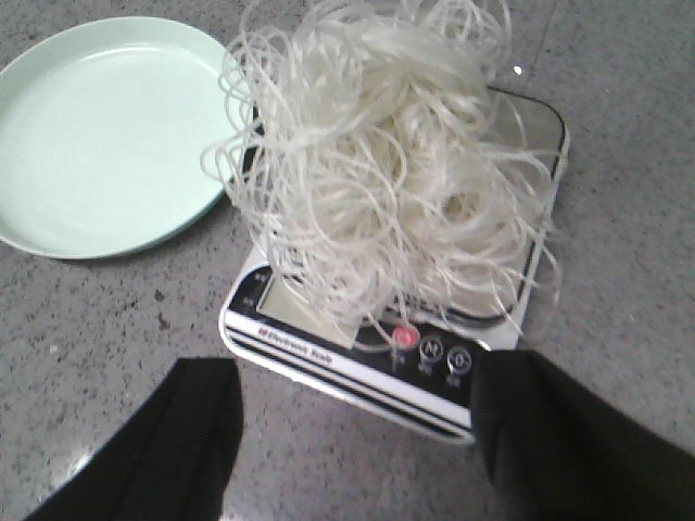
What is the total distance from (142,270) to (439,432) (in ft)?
0.624

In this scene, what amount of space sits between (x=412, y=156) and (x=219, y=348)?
0.149m

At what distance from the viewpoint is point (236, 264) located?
12.50 inches

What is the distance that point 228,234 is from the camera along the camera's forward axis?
1.069 feet

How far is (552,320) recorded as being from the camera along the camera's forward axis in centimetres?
29.9

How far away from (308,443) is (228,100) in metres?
0.218

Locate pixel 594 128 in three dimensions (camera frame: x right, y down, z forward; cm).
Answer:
(16.5, -7.9, 35.5)

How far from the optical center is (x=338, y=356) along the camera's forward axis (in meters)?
0.272

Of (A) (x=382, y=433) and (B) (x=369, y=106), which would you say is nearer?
(B) (x=369, y=106)

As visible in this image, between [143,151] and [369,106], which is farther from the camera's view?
[143,151]

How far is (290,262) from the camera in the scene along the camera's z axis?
28.5 centimetres

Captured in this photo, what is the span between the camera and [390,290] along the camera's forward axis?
0.825 feet

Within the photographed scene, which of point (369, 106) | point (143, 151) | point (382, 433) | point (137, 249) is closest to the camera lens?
point (369, 106)

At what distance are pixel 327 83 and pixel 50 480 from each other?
23.8 centimetres

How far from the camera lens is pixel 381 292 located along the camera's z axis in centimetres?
25.1

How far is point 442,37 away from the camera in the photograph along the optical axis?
25.7 centimetres

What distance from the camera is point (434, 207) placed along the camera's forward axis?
24.5 centimetres

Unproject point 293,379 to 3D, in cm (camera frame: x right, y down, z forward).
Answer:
(-2.7, 7.1, 28.9)

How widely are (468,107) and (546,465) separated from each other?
0.644 feet

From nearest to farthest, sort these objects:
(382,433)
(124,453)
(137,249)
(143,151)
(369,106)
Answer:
1. (124,453)
2. (369,106)
3. (382,433)
4. (137,249)
5. (143,151)

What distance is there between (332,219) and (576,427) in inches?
6.53

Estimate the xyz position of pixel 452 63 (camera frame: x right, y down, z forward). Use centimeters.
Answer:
(5.1, -8.7, 25.2)

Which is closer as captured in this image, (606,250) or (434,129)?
(434,129)
